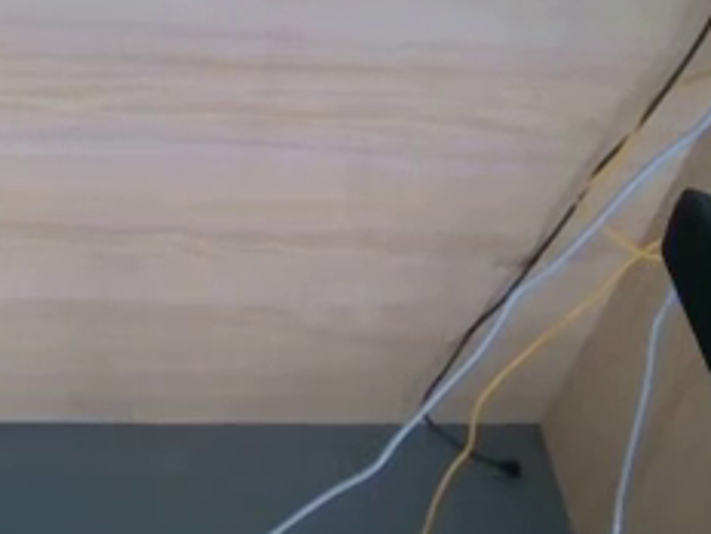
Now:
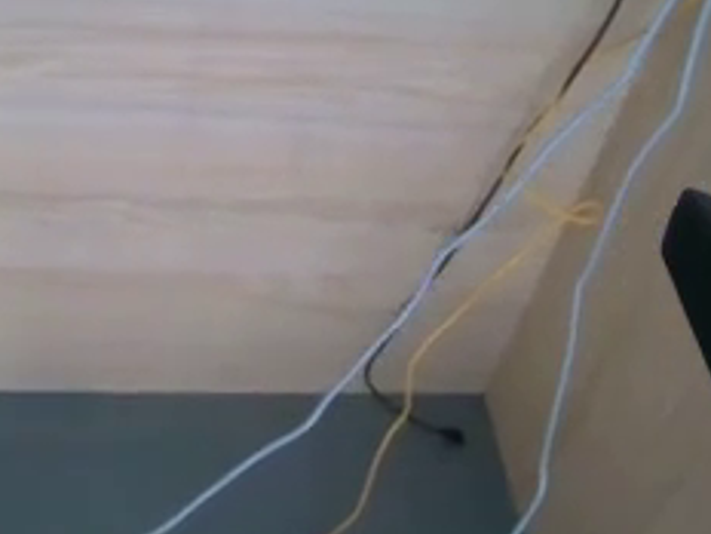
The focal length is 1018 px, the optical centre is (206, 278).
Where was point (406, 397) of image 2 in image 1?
[469, 432]
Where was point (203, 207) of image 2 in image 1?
[263, 240]
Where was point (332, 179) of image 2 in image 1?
[397, 212]
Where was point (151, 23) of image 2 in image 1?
[219, 56]
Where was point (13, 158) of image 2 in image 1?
[71, 193]
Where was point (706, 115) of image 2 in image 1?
out of view
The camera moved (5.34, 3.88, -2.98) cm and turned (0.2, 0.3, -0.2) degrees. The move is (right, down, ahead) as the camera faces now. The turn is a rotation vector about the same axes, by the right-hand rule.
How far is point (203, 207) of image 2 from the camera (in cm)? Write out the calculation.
In image 1: (263, 240)
Lens distortion: small
Without the rotation = (263, 240) rotated by (-0.2, -0.3, 0.2) degrees = (258, 244)
Disparity in x = 258 - 203 = 55 px
Pixels from centre = 258 - 206 = 52 px
Depth = (focal length * move right - pixels from centre * move ahead) / disparity = (1018 * 5.34 - 52 * (-2.98)) / 55 = (5436.12 - (-154.96)) / 55 = 5591.08 / 55 = 101.7 cm
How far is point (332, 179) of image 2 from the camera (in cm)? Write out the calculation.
In image 1: (397, 212)
Lens distortion: small
Without the rotation = (397, 212) rotated by (-0.2, -0.3, 0.2) degrees = (392, 216)
Disparity in x = 392 - 332 = 60 px
Pixels from centre = 392 - 206 = 186 px
Depth = (focal length * move right - pixels from centre * move ahead) / disparity = (1018 * 5.34 - 186 * (-2.98)) / 60 = (5436.12 - (-554.28)) / 60 = 5990.4 / 60 = 99.8 cm
